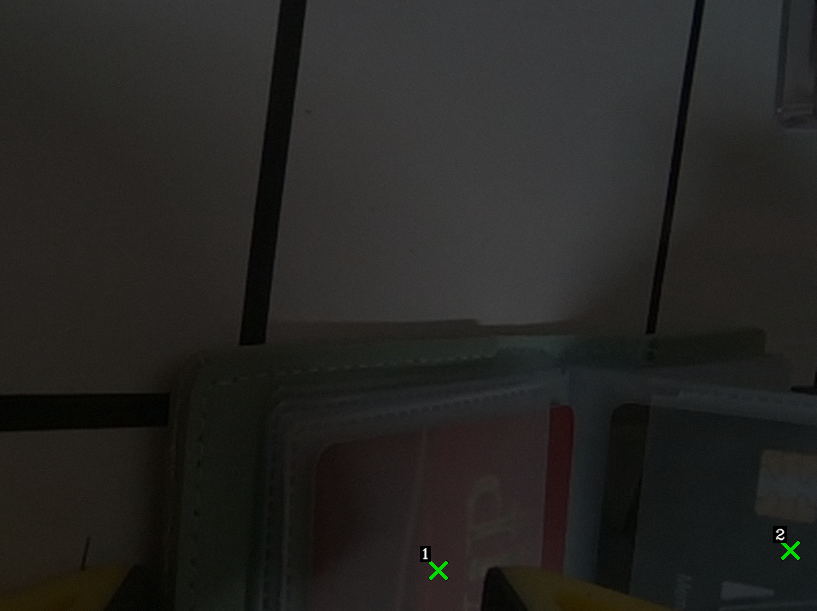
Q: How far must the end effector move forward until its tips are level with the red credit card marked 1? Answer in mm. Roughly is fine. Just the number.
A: 16
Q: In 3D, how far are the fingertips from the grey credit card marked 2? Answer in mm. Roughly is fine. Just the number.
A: 72
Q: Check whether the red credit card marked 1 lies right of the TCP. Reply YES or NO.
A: YES.
